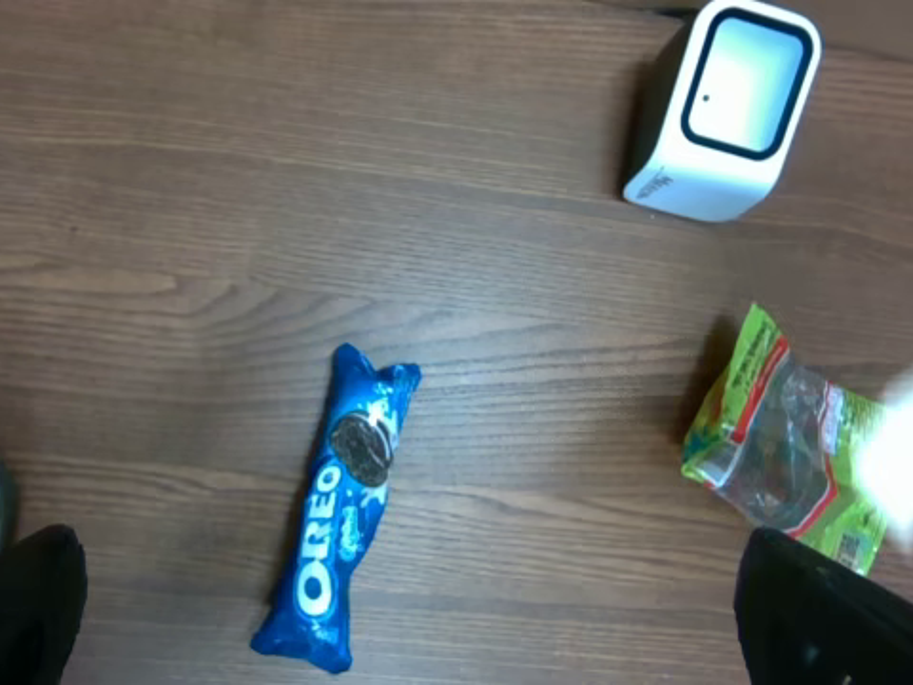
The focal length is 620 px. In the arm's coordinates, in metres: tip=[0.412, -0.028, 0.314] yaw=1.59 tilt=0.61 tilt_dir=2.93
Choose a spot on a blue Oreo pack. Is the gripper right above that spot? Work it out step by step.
Blue Oreo pack: at (305, 630)
Where the gripper would land: (325, 462)
Offset right in the picture ≈ -0.011 m
Offset up in the picture ≈ -0.097 m
Picture right, in the arm's axes = (cos(yaw), sin(yaw)) = (cos(1.59), sin(1.59)) = (-0.019, 1.000)
Picture up, in the arm's axes = (-sin(yaw), cos(yaw)) = (-1.000, -0.019)
Move = offset right * picture right + offset up * picture up = -0.011 * (-0.019, 1.000) + (-0.097) * (-1.000, -0.019) = (0.097, -0.009) m
Goal = tip + move = (0.412, -0.028) + (0.097, -0.009) = (0.509, -0.037) m
Distance to move = sqrt(0.097^2 + (-0.009)^2) = 0.097 m
Lined up (within 0.02 m)? 0.097 >= 0.02, so no
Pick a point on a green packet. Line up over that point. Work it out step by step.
Green packet: at (782, 429)
Where the gripper would land: (325, 462)
Offset right in the picture ≈ 0.305 m
Offset up in the picture ≈ 0.022 m
Picture right, in the arm's axes = (cos(yaw), sin(yaw)) = (cos(1.59), sin(1.59)) = (-0.019, 1.000)
Picture up, in the arm's axes = (-sin(yaw), cos(yaw)) = (-1.000, -0.019)
Move = offset right * picture right + offset up * picture up = 0.305 * (-0.019, 1.000) + 0.022 * (-1.000, -0.019) = (-0.028, 0.305) m
Goal = tip + move = (0.412, -0.028) + (-0.028, 0.305) = (0.384, 0.277) m
Distance to move = sqrt((-0.028)^2 + 0.305^2) = 0.306 m
Lined up to begin with (within 0.02 m)? 0.306 >= 0.02, so no
